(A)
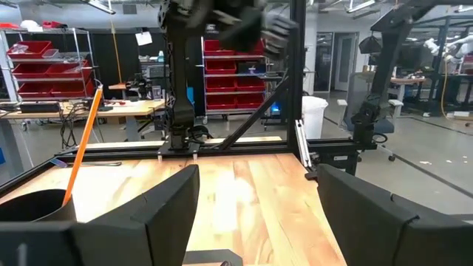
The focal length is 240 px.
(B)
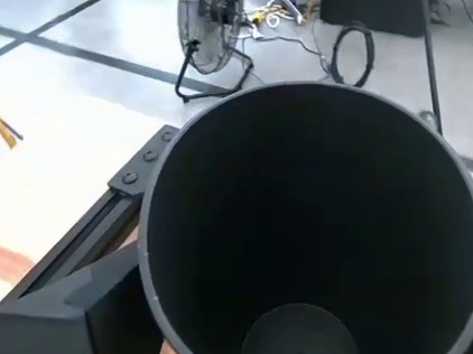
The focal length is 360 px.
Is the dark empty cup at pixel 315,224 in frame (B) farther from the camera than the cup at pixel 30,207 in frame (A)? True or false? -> false
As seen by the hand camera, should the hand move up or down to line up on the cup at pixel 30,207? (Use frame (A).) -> down
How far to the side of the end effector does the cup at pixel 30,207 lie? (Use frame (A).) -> left: 0.265 metres
